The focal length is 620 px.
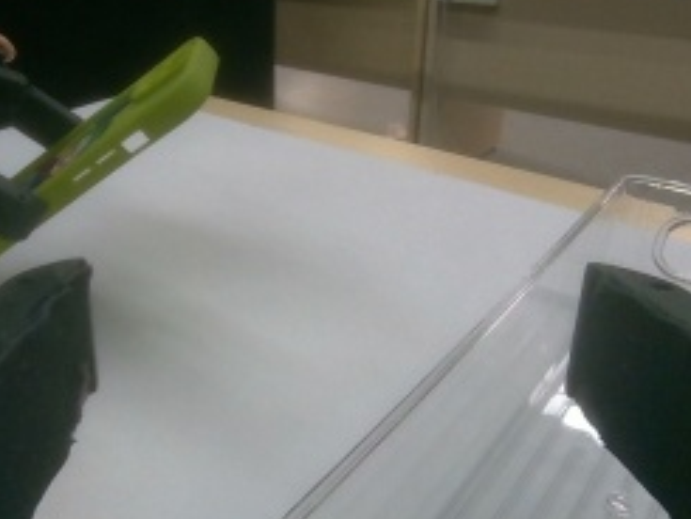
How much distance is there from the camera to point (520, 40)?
1.649 m

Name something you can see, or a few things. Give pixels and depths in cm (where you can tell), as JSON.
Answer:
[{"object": "clear case", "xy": [551, 379]}, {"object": "phone case", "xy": [145, 111], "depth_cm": 23.9}]

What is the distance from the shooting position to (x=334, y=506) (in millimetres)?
156

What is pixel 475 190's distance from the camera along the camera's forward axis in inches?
18.34

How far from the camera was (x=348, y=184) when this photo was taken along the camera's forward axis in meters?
0.472

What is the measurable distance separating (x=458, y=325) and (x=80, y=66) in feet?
4.043

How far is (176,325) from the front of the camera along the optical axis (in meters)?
0.313

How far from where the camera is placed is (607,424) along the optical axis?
9.7cm

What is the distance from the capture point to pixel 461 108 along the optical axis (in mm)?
1975

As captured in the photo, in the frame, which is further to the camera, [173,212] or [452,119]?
[452,119]

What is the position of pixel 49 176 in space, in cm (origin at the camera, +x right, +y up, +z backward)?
(-14.1, 4.0, -27.8)

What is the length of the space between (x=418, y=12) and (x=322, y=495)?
180.1 centimetres

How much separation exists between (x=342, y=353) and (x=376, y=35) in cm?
172.7

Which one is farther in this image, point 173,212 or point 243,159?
point 243,159

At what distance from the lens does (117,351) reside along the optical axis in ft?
0.964

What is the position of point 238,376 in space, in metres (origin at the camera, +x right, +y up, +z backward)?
(-0.050, -0.054, -0.282)

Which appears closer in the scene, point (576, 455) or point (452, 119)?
point (576, 455)

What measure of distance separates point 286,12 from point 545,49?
854 millimetres
